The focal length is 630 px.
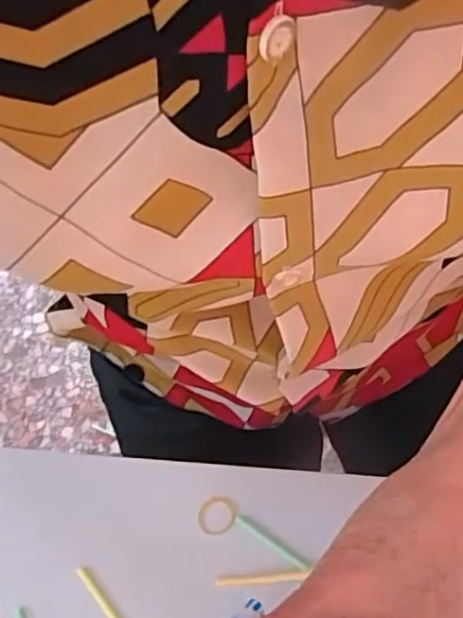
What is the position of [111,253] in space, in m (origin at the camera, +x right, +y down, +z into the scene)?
(-0.045, -0.021, 0.250)

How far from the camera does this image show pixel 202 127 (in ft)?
0.702

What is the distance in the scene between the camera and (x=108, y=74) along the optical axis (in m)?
0.208

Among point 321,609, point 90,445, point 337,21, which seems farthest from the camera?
point 90,445

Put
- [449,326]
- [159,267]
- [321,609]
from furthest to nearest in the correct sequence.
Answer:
[449,326]
[159,267]
[321,609]

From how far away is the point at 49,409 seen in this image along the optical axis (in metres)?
1.078

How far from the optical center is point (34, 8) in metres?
0.196

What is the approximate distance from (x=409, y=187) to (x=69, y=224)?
4.98 inches

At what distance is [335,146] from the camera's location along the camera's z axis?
0.219 m

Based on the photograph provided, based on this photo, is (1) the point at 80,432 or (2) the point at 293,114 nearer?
(2) the point at 293,114

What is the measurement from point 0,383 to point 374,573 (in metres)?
0.993

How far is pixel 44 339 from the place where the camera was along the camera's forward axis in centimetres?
111.9

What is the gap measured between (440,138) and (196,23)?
89 millimetres

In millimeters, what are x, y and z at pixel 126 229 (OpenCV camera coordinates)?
(-38, -29, 243)

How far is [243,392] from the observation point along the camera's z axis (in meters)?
0.353

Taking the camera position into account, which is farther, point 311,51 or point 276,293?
point 276,293

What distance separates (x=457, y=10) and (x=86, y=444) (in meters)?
0.966

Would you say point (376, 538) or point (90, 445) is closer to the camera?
point (376, 538)

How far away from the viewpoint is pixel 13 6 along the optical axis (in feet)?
0.642

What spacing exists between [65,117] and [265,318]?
14.1 centimetres

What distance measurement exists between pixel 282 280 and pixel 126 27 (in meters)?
0.110

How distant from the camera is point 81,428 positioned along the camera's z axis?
105.9 centimetres

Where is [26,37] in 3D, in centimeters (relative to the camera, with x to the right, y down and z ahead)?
(-6.0, -7.9, 20.0)
